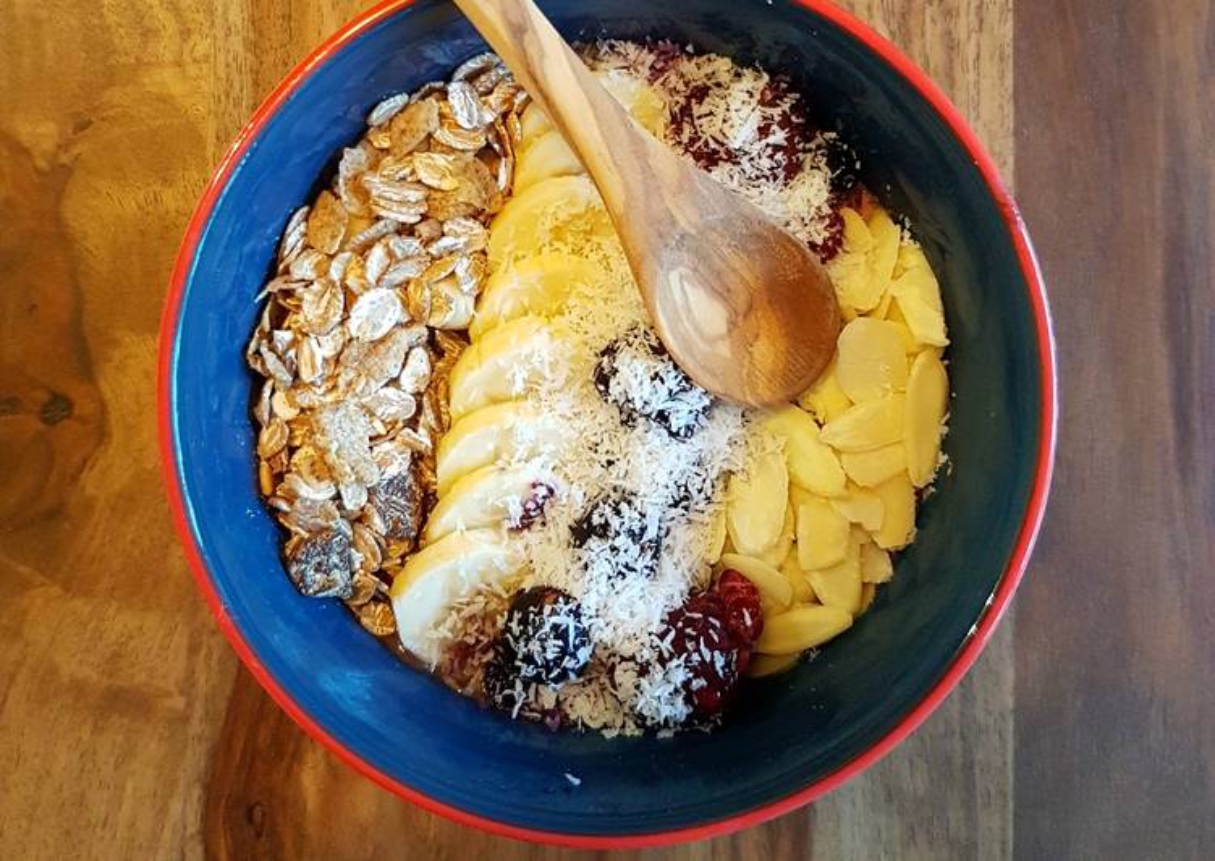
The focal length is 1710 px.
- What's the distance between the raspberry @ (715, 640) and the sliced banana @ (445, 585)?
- I'd say 4.8 centimeters.
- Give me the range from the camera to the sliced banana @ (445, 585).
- Close to 29.4 centimeters.
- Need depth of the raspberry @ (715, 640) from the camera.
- About 28.4 centimeters from the camera.
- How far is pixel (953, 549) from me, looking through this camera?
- That's 28.4 centimeters.
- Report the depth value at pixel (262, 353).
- Looks like 29.6 centimeters.
